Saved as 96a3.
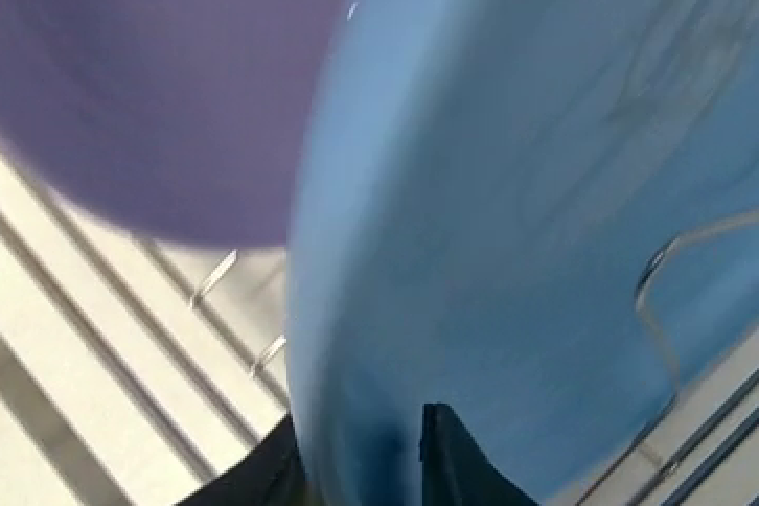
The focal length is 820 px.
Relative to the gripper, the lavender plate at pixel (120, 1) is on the left.
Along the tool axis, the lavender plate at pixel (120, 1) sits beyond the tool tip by 6.2 cm.
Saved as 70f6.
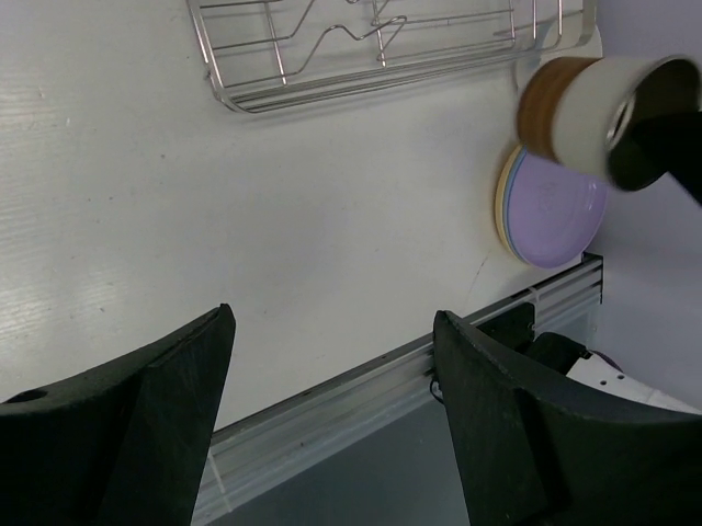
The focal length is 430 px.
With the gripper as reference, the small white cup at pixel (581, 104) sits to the right.
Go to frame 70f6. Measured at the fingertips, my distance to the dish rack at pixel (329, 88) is 34.0 cm.
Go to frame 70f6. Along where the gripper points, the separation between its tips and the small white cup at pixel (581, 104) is 15.3 cm.
